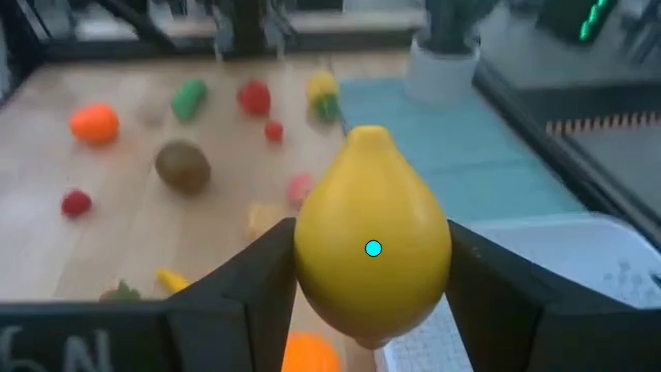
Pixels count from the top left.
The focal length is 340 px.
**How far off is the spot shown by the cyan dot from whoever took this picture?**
approx. 81 millimetres

